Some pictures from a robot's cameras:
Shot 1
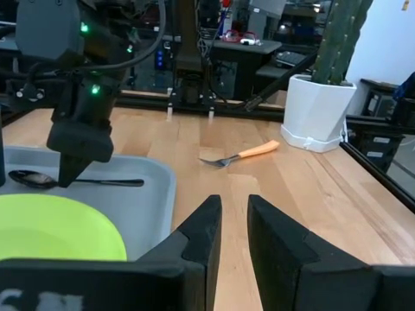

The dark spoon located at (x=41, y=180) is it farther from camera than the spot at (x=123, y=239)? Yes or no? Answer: yes
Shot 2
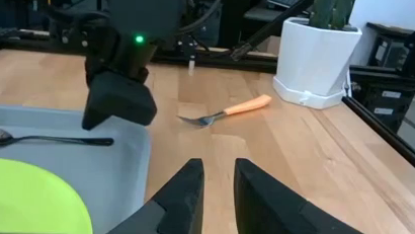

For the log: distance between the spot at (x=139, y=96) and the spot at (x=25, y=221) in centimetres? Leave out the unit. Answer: 15.7
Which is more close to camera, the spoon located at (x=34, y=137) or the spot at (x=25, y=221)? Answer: spot at (x=25, y=221)
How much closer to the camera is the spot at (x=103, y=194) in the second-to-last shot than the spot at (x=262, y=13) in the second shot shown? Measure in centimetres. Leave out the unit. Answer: 75.8
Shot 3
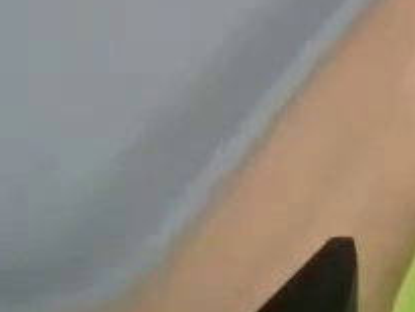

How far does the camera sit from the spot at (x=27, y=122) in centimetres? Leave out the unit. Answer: 24.4
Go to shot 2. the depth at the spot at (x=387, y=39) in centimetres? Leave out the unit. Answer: 316.7
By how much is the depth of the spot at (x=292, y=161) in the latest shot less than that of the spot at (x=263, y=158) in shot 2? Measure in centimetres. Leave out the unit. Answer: 18.8
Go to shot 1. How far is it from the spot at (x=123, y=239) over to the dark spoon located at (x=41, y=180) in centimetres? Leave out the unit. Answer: 16.5
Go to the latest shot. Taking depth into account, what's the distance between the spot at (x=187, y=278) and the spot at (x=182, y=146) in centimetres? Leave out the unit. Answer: 4.9
